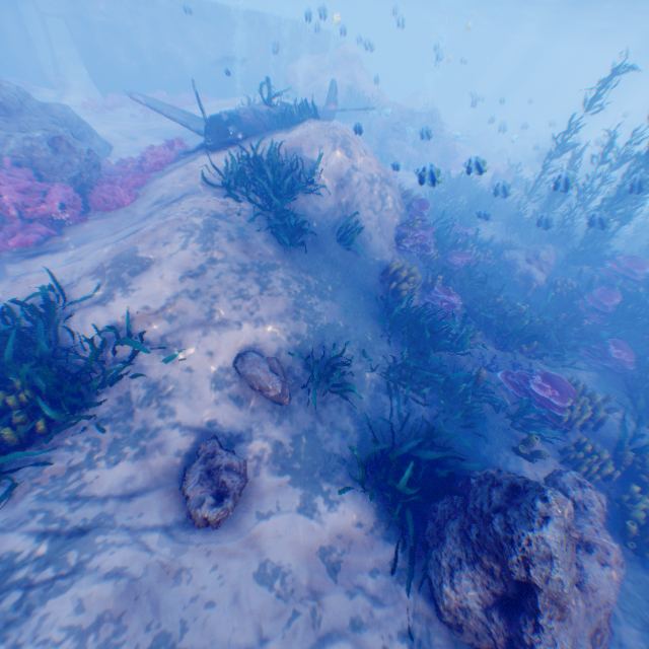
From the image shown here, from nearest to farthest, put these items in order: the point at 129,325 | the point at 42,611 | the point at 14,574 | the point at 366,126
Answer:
the point at 42,611
the point at 14,574
the point at 129,325
the point at 366,126

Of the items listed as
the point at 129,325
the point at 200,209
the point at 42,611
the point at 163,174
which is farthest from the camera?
the point at 163,174

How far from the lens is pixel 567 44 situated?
5262cm

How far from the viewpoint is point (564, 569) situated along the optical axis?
3.63 m

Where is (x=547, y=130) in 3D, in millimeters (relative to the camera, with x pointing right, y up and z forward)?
(51745, 45145, 75438)

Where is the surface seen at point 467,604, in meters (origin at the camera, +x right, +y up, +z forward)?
(1.83, -3.58, 4.15)

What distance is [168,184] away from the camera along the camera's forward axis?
9734 millimetres

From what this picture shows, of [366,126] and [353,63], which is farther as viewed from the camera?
[353,63]

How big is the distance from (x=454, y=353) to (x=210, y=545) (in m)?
7.21

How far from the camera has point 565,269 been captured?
13305mm

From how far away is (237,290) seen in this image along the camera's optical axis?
692cm

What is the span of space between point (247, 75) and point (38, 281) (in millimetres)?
28922

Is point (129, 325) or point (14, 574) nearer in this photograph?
point (14, 574)

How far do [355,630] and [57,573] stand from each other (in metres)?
3.58

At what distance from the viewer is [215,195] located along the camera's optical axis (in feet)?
28.4

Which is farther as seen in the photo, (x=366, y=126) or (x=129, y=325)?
(x=366, y=126)

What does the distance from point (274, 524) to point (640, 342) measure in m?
12.4

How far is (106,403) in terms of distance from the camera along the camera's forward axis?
18.3ft

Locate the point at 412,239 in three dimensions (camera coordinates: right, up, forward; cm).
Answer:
(280, 270, 1034)

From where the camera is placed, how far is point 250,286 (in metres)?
7.10

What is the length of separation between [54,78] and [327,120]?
20358 mm

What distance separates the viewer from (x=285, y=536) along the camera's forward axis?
476 cm

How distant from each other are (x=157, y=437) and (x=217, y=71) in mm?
31513
